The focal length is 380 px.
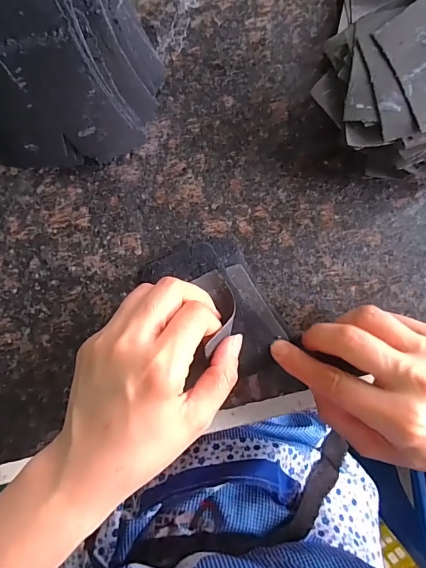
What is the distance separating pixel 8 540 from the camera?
21.0 centimetres

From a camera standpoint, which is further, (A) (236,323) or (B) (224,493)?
(B) (224,493)

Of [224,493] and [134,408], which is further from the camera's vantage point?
[224,493]

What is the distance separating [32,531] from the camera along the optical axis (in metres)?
0.207

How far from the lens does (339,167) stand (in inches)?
11.65

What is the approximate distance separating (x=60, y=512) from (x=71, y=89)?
24.2cm

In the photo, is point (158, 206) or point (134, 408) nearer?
point (134, 408)

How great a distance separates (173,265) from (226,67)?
0.549 feet

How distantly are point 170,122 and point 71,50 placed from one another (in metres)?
0.095

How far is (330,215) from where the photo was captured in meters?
0.295

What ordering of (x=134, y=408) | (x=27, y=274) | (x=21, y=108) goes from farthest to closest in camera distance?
(x=27, y=274) > (x=21, y=108) > (x=134, y=408)

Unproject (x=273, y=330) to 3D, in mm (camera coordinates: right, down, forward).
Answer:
(45, 33, 284)

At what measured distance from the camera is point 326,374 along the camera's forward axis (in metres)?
0.247

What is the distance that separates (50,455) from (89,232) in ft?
0.484

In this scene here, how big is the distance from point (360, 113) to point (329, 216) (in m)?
0.085

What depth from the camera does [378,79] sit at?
225 mm

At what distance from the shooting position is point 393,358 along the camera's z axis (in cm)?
22.7

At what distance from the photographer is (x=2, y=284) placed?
27.6cm

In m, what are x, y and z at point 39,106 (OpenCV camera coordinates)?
(-0.112, -0.114, 0.231)

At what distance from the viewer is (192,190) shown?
0.942 feet

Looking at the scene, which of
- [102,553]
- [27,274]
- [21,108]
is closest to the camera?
[21,108]

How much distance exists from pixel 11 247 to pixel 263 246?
0.622 ft

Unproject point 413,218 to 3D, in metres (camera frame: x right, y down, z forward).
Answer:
(0.160, -0.053, 0.299)
